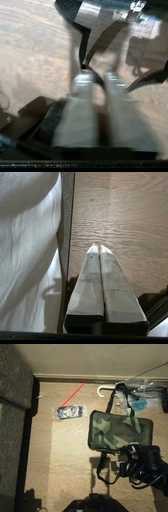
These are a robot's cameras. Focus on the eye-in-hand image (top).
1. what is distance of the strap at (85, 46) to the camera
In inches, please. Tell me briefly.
Roughly 13.4 inches.
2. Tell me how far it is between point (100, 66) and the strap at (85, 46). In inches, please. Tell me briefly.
~2.2 inches
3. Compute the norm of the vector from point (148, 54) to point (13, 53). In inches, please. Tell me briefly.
Roughly 14.7 inches.
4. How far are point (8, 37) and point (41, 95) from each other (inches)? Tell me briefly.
Close to 7.7 inches.
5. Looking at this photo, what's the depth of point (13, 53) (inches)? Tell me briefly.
It's about 17.6 inches away.
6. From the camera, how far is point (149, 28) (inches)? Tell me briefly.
Depth: 10.5 inches.
